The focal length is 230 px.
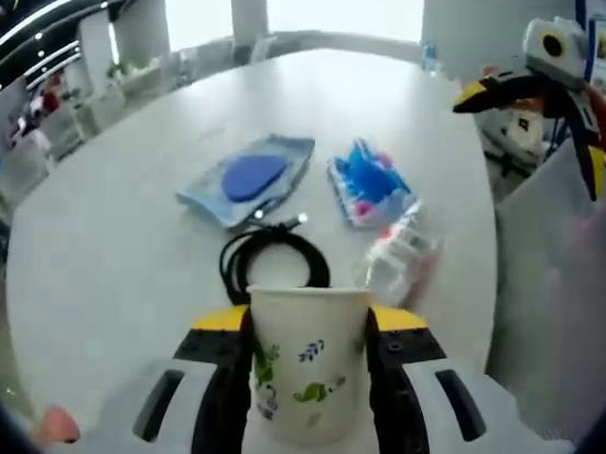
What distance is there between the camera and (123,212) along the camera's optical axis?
30.7 cm

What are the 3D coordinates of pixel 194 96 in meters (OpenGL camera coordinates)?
(-0.412, 0.480, -0.709)

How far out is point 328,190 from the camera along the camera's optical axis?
326mm

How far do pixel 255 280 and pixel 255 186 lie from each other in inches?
5.45

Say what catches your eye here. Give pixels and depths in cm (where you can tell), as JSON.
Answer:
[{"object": "coiled black cable", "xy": [273, 262]}, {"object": "round white table", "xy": [111, 271], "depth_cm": 23.2}, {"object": "clear plastic bottle", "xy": [399, 262]}, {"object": "white paper cup", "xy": [309, 365], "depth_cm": 8.5}]

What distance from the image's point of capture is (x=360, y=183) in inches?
12.12

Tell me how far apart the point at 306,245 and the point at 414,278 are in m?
0.118

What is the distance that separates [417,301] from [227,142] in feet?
1.392

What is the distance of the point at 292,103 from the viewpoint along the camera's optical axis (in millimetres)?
572

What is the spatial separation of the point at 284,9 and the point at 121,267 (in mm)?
2983

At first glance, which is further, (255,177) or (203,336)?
(255,177)

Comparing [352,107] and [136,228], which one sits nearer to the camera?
[136,228]

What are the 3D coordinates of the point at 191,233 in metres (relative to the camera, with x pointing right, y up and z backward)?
(-0.144, -0.010, -0.277)

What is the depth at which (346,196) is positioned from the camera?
30.5cm

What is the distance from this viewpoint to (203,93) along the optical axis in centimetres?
73.0

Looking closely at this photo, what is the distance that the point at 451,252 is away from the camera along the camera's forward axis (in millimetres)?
245

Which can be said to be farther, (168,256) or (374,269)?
(168,256)

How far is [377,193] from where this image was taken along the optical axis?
0.943ft
